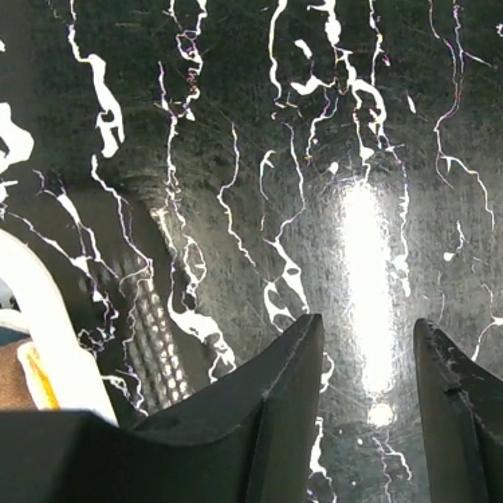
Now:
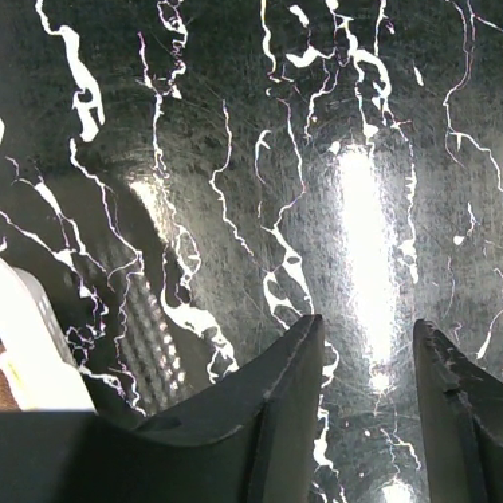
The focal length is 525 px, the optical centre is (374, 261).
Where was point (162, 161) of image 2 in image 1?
[175, 177]
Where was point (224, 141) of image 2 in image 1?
[232, 160]
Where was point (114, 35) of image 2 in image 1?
[137, 63]
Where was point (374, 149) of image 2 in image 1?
[370, 170]
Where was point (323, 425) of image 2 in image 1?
[318, 432]
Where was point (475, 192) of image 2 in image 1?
[464, 212]
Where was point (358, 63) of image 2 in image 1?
[356, 92]
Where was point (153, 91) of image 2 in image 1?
[169, 114]
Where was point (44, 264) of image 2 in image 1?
[62, 270]
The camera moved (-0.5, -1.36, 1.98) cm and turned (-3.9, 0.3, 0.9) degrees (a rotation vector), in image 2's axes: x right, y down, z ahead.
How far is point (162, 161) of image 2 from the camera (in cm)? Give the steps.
Match in image 1: (175, 177)
Lens distortion: small
With the camera's turn undone = (175, 177) rotated by (3.9, -0.3, -0.9) degrees = (168, 143)
Disparity in y = 143 − 161 = -18 px
Pixels from centre = 143 − 261 = -118 px
Depth = (focal length × move down − pixels from centre × move ahead) ÷ disparity = (525 × (-1.36) − (-118) × 1.98) ÷ (-18) = (-714 − (-233.64)) ÷ (-18) = -480.36 ÷ (-18) = 26.7 cm
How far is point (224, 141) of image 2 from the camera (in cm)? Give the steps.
Match in image 1: (232, 160)
Lens distortion: small
With the camera's turn undone = (232, 160) rotated by (3.9, -0.3, -0.9) degrees = (225, 125)
Disparity in y = 125 − 141 = -16 px
Pixels from centre = 125 − 261 = -136 px
Depth = (focal length × move down − pixels from centre × move ahead) ÷ disparity = (525 × (-1.36) − (-136) × 1.98) ÷ (-16) = (-714 − (-269.28)) ÷ (-16) = -444.72 ÷ (-16) = 27.8 cm
